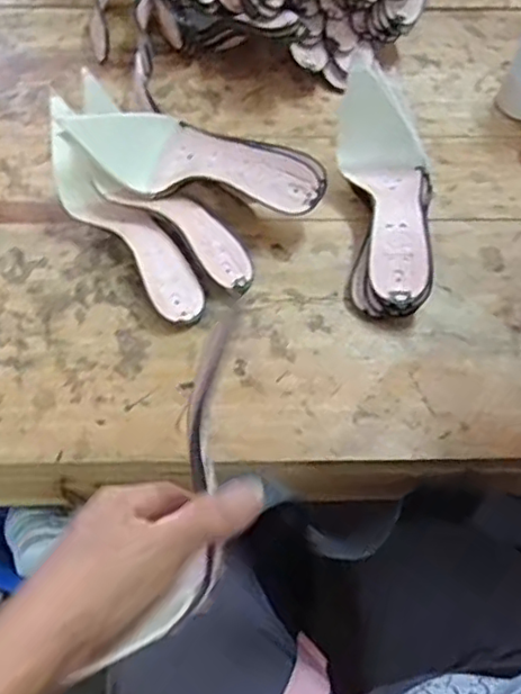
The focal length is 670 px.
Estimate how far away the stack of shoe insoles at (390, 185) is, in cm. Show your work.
Opposite edges: (368, 51), (392, 316)
Physical size ≈ 23.7 cm
Apparent size = √((392 − 368)² + (316 − 51)²) = 266 px
Depth = focal length × physical size ÷ apparent size = 670 × 23.7 ÷ 266 = 59.7 cm
